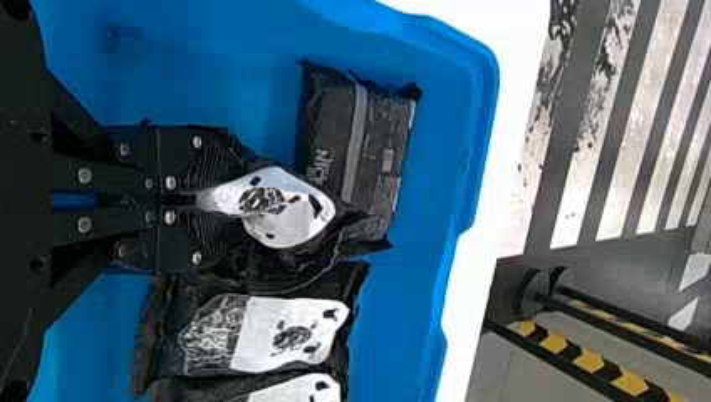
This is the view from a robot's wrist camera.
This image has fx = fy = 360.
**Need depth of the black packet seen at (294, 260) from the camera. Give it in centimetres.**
Estimated at 20.6 centimetres.

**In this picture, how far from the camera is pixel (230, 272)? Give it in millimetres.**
Roughly 197 millimetres.

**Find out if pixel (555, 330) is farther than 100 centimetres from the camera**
Yes

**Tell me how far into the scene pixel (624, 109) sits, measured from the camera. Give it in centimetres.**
I'd say 248.1 centimetres.

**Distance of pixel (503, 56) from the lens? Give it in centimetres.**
About 35.5 centimetres.

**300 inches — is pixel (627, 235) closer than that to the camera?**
Yes

